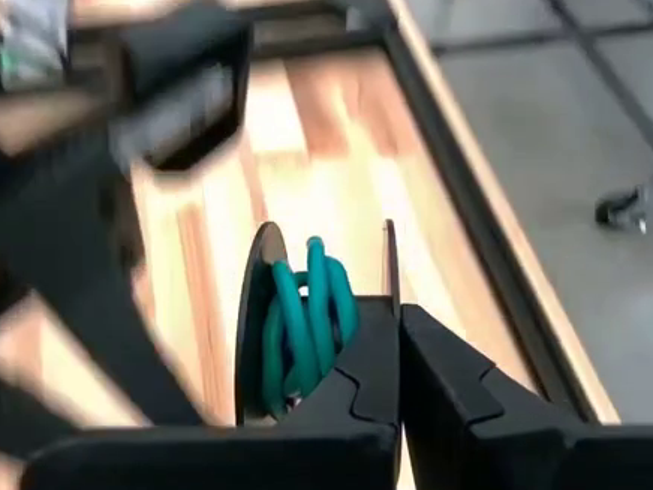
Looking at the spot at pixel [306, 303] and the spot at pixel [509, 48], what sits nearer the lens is the spot at pixel [306, 303].
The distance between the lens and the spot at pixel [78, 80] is 0.424 m.
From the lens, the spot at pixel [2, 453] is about 0.086 m away.
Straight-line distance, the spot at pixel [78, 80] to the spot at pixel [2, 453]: 0.412 m.
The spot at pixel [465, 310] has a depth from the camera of 0.332 m.
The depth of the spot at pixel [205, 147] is 0.166 m.
